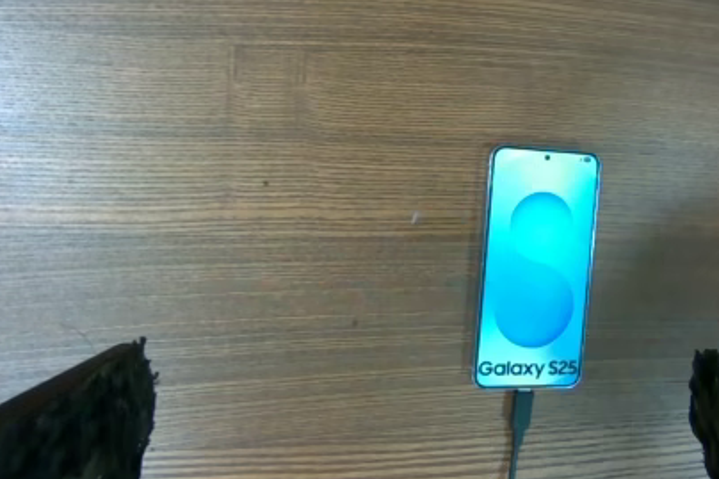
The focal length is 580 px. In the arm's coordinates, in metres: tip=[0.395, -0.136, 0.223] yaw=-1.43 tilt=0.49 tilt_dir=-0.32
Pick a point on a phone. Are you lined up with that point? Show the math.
Phone: at (541, 180)
Where the gripper would land: (334, 225)
Gap right in the picture ≈ 0.122 m
Gap up in the picture ≈ 0.026 m
Picture right, in the arm's axes = (cos(yaw), sin(yaw)) = (cos(-1.43), sin(-1.43)) = (0.140, -0.990)
Picture up, in the arm's axes = (-sin(yaw), cos(yaw)) = (0.990, 0.140)
Move = gap right * picture right + gap up * picture up = 0.122 * (0.140, -0.990) + 0.026 * (0.990, 0.140) = (0.043, -0.117) m
Target = tip + move = (0.395, -0.136) + (0.043, -0.117) = (0.438, -0.253) m
Length of the move = sqrt(0.043^2 + (-0.117)^2) = 0.125 m
Lined up (within 0.02 m)? 0.125 >= 0.02, so no
